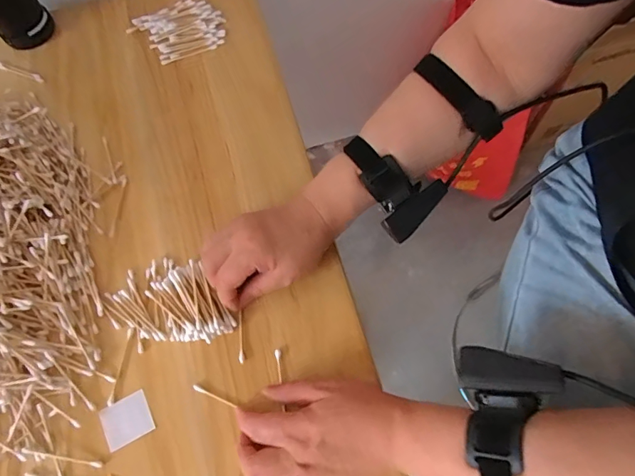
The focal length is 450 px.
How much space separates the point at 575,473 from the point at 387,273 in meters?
0.737

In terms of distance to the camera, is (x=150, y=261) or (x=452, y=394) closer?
(x=150, y=261)

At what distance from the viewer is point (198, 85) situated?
0.565 metres

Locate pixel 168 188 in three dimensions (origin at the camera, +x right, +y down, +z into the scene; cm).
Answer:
(-16.7, -5.5, 50.7)

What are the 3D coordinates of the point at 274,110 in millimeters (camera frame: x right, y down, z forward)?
(-51, -150, 534)

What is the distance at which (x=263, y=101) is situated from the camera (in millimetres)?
544

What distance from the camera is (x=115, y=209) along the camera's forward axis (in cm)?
50.2

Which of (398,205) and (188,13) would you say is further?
(188,13)

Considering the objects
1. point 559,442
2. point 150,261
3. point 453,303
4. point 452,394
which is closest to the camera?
point 559,442

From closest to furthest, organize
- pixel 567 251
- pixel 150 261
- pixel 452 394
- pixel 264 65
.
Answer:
pixel 567 251 → pixel 150 261 → pixel 264 65 → pixel 452 394

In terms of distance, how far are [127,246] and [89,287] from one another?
56 mm

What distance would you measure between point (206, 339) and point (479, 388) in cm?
24.2

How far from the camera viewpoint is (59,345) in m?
0.432

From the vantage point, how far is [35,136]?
532 millimetres

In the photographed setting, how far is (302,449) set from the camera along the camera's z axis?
0.346 m

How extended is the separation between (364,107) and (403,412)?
85.0cm

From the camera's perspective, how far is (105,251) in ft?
1.585

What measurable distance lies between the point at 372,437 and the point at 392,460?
2.2 cm

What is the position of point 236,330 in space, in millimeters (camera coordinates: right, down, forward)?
(-77, 89, 435)

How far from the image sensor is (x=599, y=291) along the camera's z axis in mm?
371

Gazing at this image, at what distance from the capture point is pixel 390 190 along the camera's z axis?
42.3 cm

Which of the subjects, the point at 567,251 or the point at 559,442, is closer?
the point at 559,442

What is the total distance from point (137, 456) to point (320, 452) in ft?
0.569
